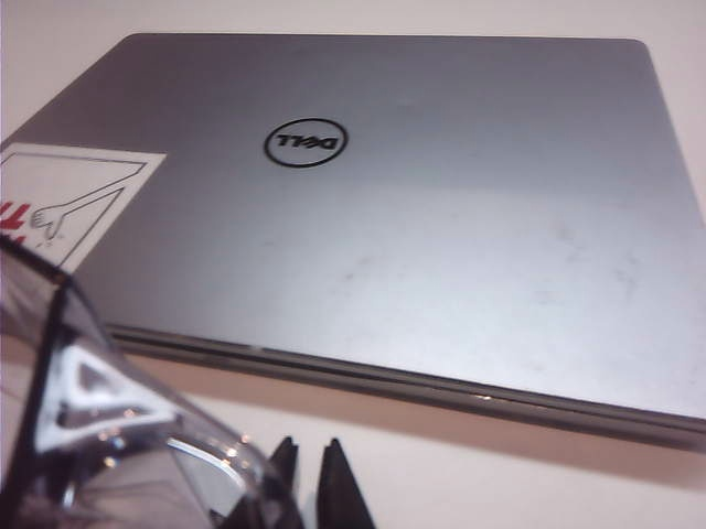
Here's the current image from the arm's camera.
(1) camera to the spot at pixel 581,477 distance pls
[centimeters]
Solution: 14.6
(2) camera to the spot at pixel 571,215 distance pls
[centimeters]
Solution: 19.0
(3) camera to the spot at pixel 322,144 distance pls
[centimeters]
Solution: 23.5
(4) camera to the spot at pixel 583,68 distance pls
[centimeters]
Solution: 26.1
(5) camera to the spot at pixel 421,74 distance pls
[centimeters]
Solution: 27.1
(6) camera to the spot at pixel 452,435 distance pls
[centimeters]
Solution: 15.7
